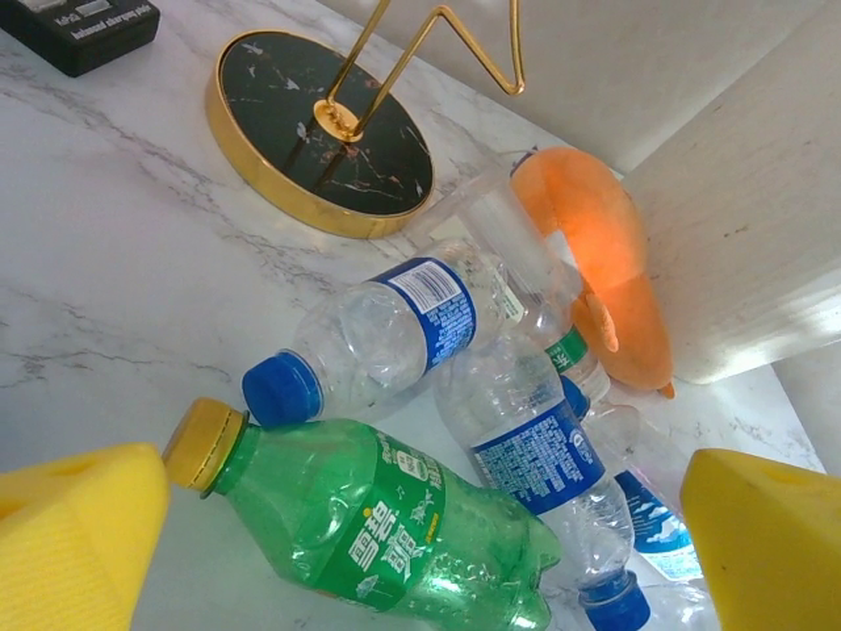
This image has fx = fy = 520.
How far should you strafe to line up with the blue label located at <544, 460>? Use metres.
0.058 meters to the right
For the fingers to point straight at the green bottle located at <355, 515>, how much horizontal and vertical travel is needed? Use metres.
0.023 meters to the left / 0.071 meters down
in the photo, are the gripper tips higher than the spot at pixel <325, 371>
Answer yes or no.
No
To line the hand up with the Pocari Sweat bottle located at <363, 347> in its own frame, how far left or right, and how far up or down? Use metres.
0.027 meters to the left / 0.049 meters down
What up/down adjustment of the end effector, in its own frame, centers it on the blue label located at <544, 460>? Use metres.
0.111 meters down
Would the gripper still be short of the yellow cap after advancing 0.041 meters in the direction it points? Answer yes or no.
Yes
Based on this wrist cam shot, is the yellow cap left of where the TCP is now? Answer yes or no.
Yes
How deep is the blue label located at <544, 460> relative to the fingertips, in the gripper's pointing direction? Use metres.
0.113 meters
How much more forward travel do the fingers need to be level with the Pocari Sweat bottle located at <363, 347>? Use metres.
0.116 meters
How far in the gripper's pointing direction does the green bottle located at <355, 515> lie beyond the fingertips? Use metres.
0.047 meters
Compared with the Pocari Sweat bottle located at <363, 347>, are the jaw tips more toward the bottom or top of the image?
Bottom
